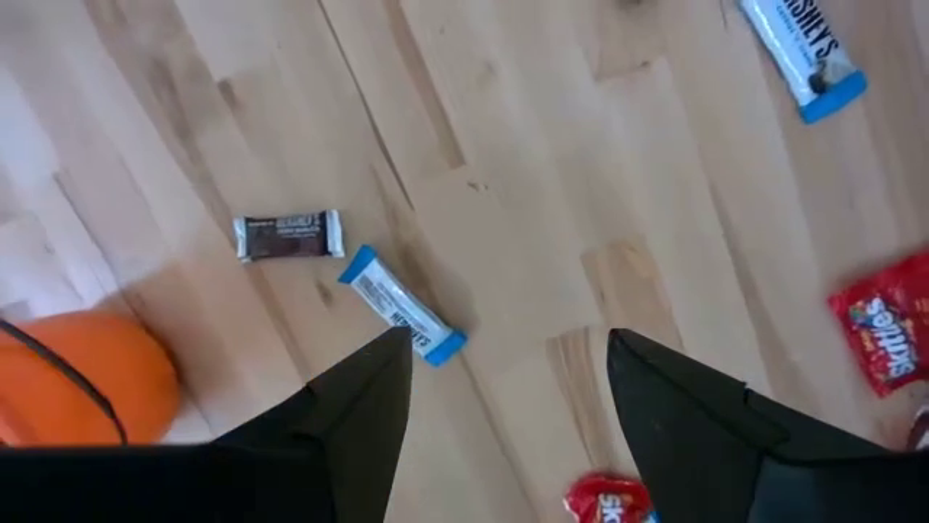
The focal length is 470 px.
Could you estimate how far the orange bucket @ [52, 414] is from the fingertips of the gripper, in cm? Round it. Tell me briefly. My estimate: 26 cm.
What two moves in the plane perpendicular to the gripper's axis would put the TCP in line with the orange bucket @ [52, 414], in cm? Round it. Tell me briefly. It's 22 cm left and 10 cm down.
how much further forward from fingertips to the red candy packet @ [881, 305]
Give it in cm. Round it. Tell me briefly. It's 16 cm.
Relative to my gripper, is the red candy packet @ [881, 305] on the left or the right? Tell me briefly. Easy: right.
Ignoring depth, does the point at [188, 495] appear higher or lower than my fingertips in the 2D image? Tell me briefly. The point at [188, 495] is lower in the 2D image.
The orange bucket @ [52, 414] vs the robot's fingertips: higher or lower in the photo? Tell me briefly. The orange bucket @ [52, 414] is lower in the photo.
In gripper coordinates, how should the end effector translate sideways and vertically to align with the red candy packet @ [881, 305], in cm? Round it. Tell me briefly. You'd move 24 cm right and 6 cm down.
